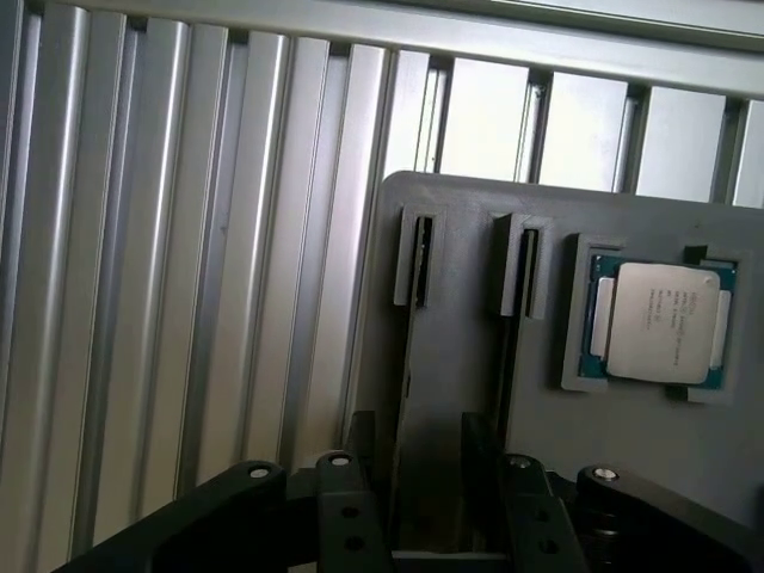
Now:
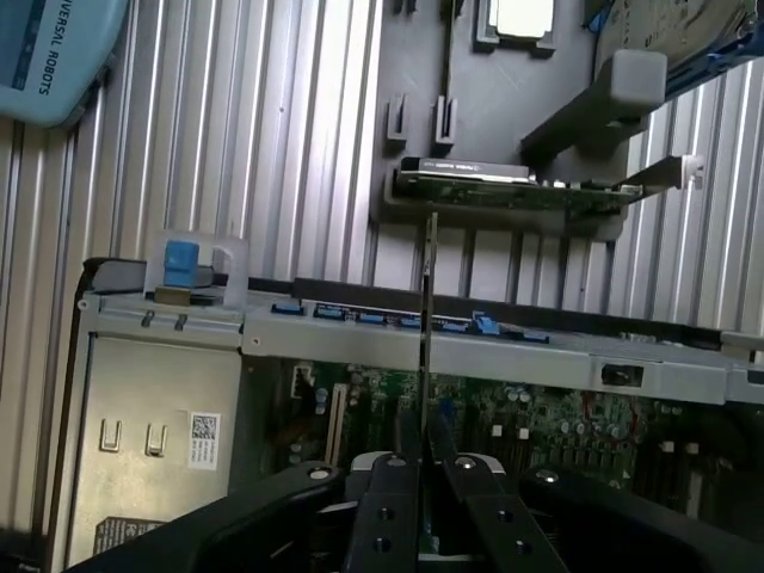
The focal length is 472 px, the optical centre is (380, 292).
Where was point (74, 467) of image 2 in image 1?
out of view
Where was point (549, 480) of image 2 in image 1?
on the gripper
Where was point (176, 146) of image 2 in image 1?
out of view
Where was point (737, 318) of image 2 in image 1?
out of view
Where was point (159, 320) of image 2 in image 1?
out of view
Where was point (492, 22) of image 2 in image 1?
[598, 350]
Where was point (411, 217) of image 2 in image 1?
out of view
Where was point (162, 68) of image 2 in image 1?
out of view
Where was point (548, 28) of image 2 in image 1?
[717, 360]
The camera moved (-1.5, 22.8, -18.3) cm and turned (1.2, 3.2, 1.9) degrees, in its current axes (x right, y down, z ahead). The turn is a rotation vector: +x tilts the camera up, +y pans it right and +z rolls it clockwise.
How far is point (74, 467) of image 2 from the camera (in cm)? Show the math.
Match in image 1: out of view, so can't triangulate
Estimated depth ≈ 20.6 cm
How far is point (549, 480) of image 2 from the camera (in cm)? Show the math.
Match in image 1: it moves with the camera, so can't triangulate
Estimated depth ≈ 10.0 cm
